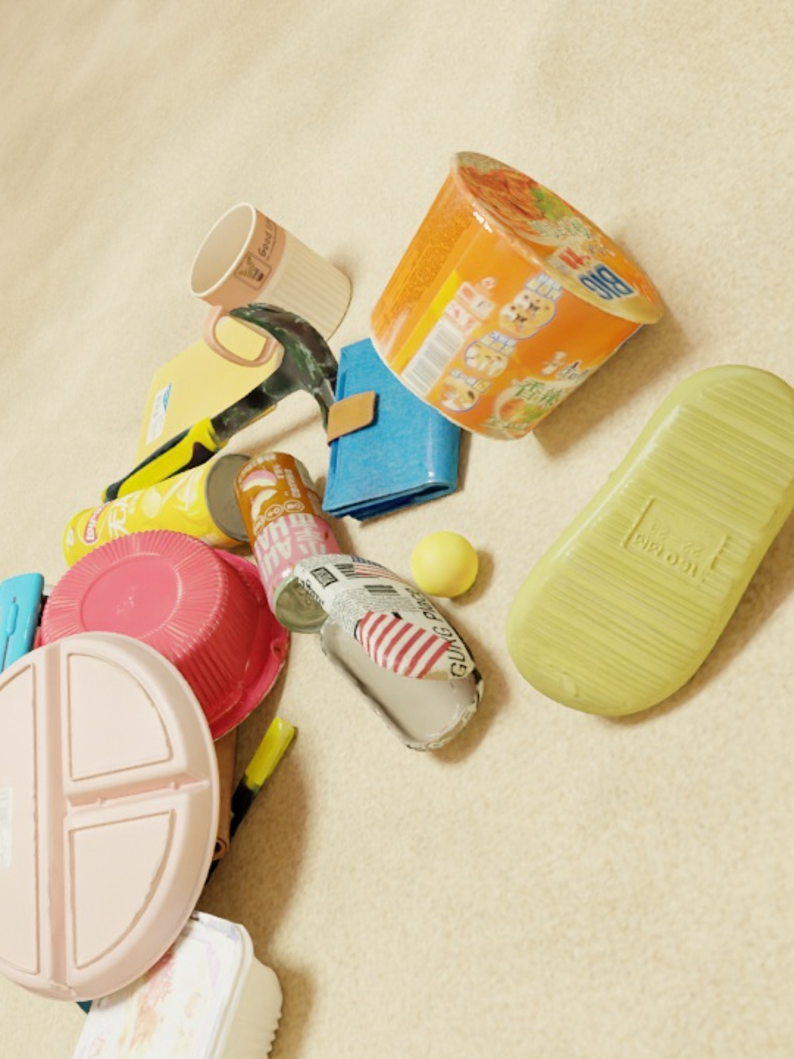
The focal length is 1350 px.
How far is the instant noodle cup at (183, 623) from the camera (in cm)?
94.1
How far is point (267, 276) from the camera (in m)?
1.04
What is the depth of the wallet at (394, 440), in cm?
91.3
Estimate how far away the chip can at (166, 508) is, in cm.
108.7
